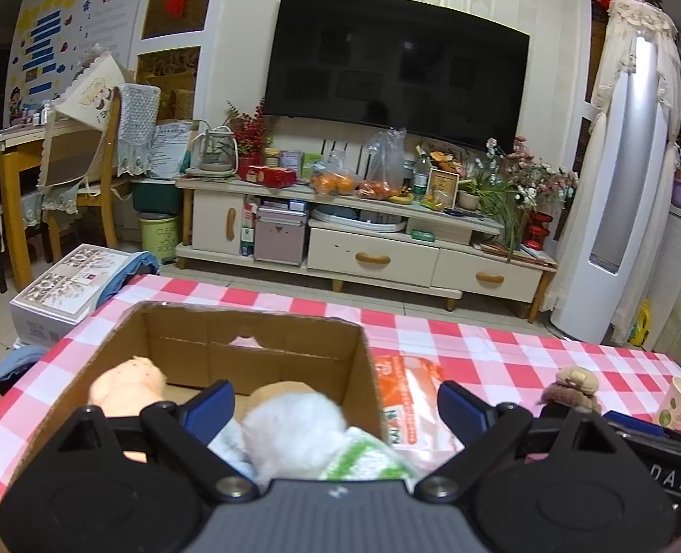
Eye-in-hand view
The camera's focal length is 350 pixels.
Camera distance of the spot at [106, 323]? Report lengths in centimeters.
36.9 centimeters.
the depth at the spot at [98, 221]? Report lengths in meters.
1.591 meters.
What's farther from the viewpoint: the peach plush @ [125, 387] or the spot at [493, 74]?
The spot at [493, 74].
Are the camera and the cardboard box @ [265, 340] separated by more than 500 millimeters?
No.
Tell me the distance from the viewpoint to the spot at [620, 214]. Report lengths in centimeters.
107.7 centimeters.
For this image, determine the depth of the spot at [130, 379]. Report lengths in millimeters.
173 millimeters.
